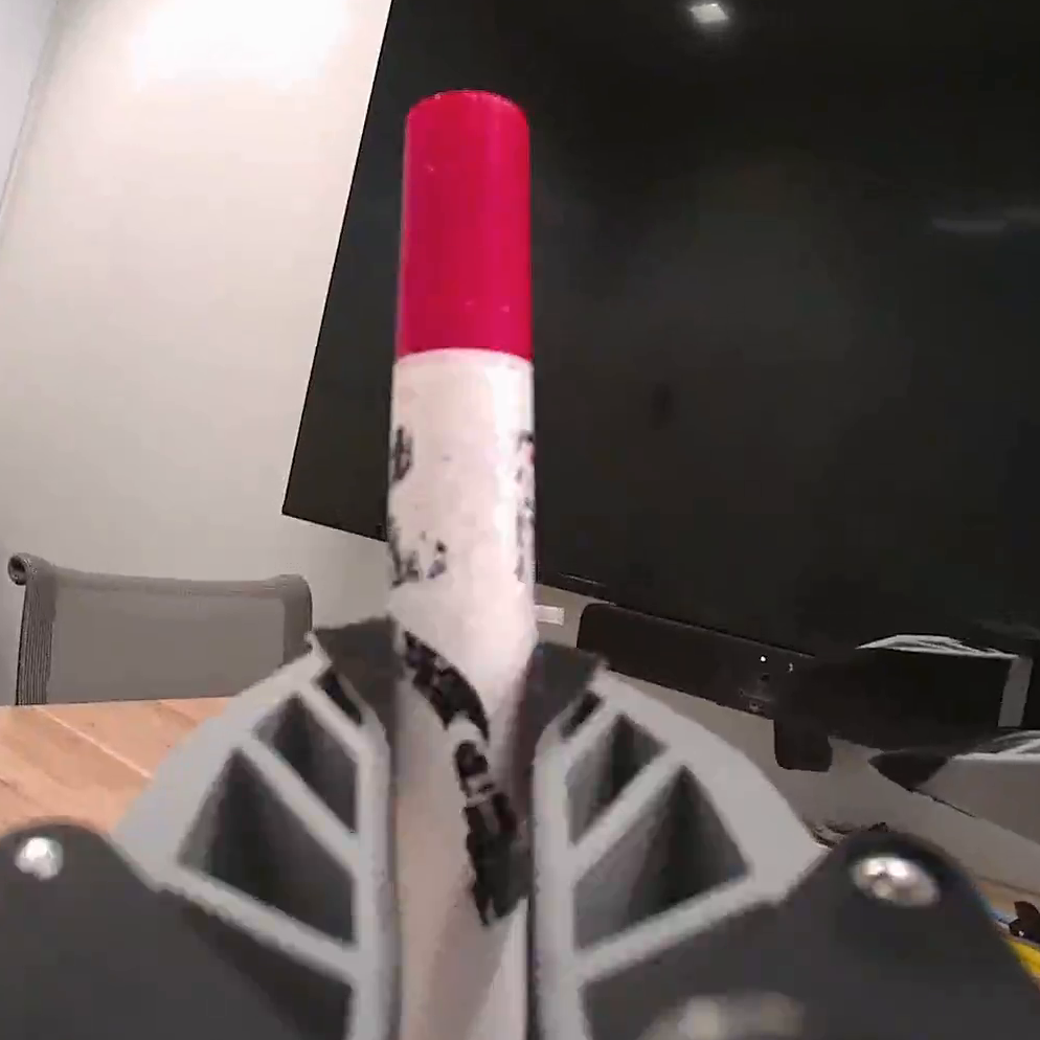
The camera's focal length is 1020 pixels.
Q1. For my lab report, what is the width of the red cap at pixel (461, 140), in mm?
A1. Maybe 15mm.

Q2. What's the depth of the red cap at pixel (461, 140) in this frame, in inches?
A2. 4.8in or so.

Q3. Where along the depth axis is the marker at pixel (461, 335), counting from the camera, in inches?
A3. About 4.6in from the camera.

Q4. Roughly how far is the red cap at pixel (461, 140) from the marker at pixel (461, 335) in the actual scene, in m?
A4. 0.025m or so.

